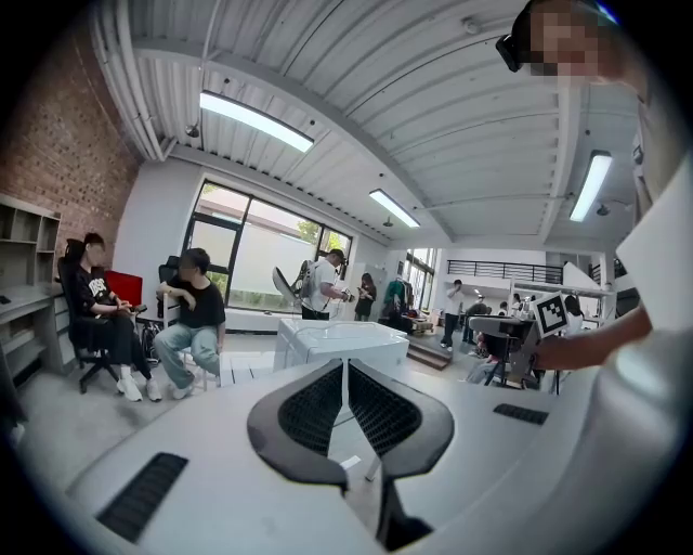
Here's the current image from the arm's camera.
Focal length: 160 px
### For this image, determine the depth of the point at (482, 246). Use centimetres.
294.7cm from the camera.

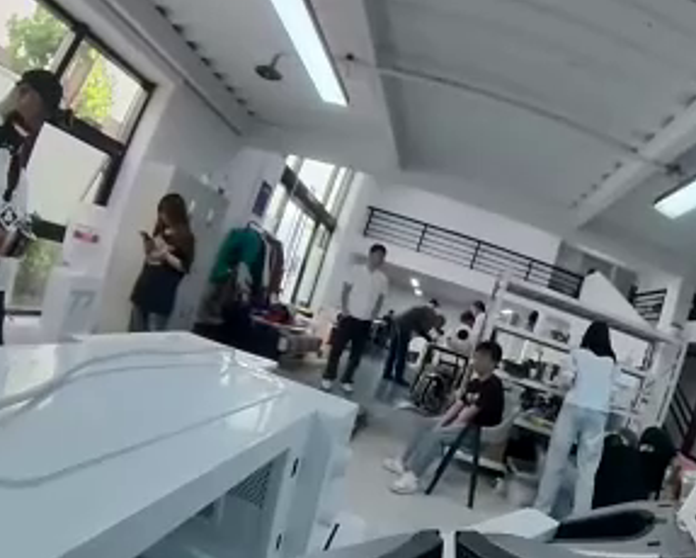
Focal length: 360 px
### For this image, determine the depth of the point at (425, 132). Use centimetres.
332.4cm from the camera.

